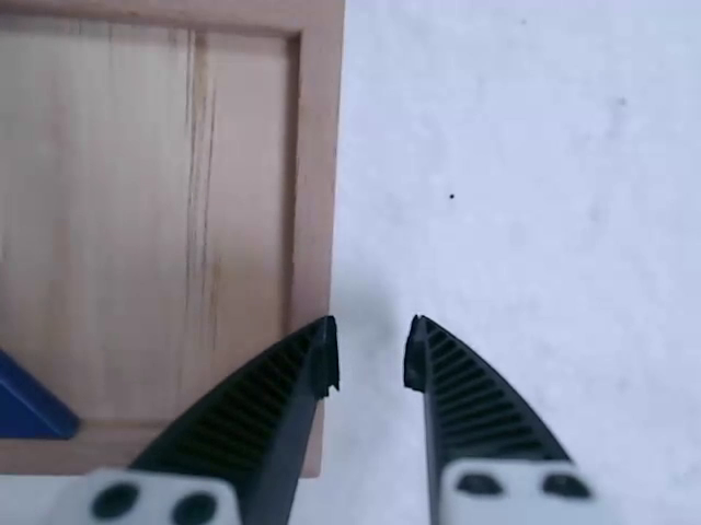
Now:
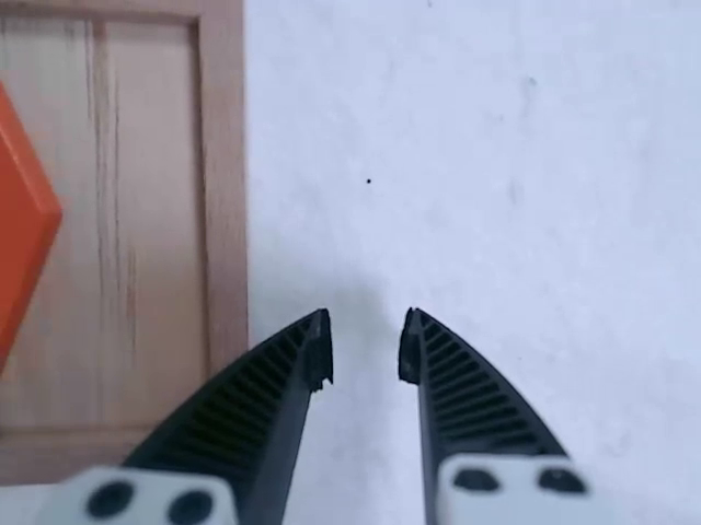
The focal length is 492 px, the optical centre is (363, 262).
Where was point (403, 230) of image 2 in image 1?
[483, 248]
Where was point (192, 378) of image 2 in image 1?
hidden
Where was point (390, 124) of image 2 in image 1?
[477, 142]
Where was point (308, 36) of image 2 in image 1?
[402, 53]
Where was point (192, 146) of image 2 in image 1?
[283, 156]
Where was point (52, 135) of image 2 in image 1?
[150, 140]
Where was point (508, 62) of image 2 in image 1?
[599, 85]
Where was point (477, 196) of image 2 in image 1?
[559, 217]
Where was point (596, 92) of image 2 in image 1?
[685, 118]
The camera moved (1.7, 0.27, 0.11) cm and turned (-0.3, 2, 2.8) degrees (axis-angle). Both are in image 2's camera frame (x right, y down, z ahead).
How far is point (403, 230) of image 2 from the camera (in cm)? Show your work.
Match in image 1: (483, 248)
Lens distortion: small
Corrected for the turn = (483, 248) rotated by (0.3, -2, -2.8) degrees = (464, 240)
Parallax in x = 464 - 403 = 61 px
Pixels from centre = 464 - 363 = 101 px
Depth = (focal length * move right - pixels from centre * move ahead) / parallax = (492 * 1.7 - 101 * 0.11) / 61 = (836.4 - 11.11) / 61 = 825.29 / 61 = 13.5 cm
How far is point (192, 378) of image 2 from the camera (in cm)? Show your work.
Match in image 1: hidden, so can't triangulate
Depth ≈ 13.2 cm
